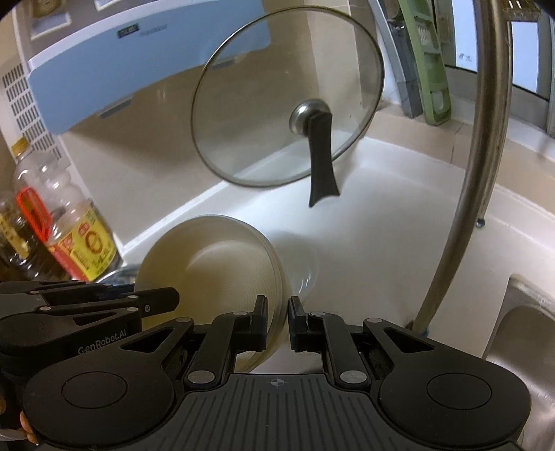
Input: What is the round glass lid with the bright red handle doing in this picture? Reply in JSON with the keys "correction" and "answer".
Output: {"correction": "The handle on the glass lid is black, not bright red.", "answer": "The lid is upright above the counter, with its handle pointing down."}
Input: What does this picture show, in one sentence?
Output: It shows a black gripper holding a pale round container at a kitchen counter, near a glass lid, some bottles and a sink.
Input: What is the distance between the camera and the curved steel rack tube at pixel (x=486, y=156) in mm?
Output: Roughly 100 mm
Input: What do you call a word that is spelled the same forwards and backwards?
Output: It is called a palindrome.
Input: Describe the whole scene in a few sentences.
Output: A black gripper holds a cream-coloured, round, open container above a white kitchen counter. A glass lid with a black handle stands out above it, with bottles on the left and a curved metal tube on the right. Part of a metal sink shows at the right edge, and small pinkish lights dot the view.
